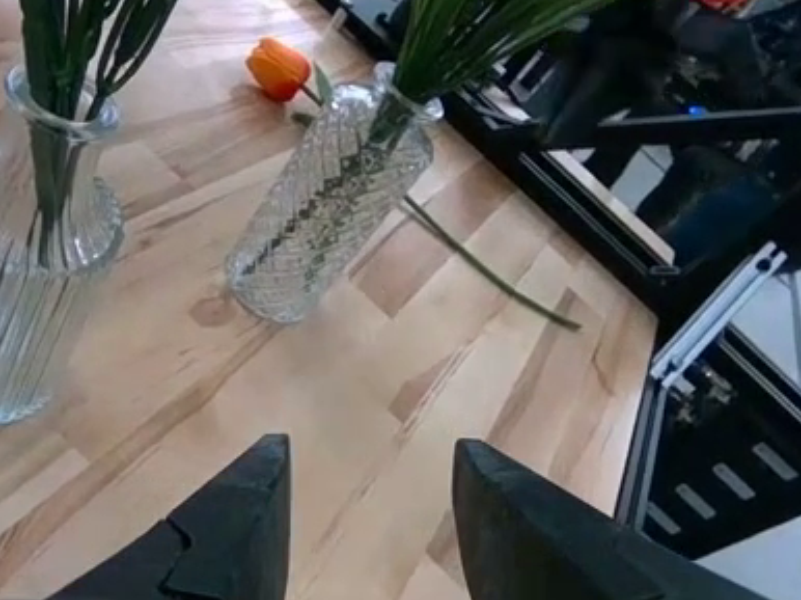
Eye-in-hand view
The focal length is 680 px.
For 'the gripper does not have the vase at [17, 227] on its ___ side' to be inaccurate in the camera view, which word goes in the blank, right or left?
Left.
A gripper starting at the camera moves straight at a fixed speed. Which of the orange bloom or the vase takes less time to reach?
The vase.
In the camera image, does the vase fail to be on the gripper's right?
Yes.
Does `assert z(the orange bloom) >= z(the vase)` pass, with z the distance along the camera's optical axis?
Yes.
